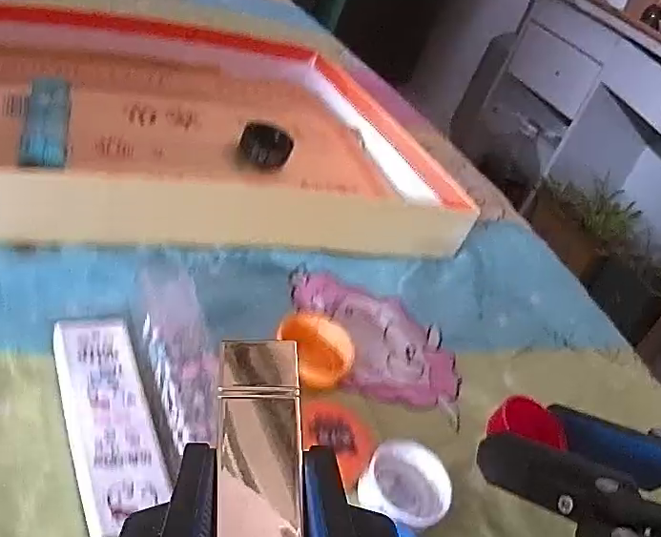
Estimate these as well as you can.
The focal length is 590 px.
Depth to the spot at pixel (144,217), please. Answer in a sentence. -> The spot at pixel (144,217) sits about 23.1 cm away.
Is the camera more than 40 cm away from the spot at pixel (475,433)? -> No
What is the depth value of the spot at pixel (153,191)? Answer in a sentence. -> The camera is 22.4 cm from the spot at pixel (153,191).
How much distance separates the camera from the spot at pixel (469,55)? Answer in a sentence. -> Its depth is about 239.9 cm.
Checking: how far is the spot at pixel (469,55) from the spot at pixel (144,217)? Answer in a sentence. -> I'd say 244.8 cm.
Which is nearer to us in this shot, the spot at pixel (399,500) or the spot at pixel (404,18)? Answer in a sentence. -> The nearer one is the spot at pixel (399,500).
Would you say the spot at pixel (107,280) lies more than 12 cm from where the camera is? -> Yes
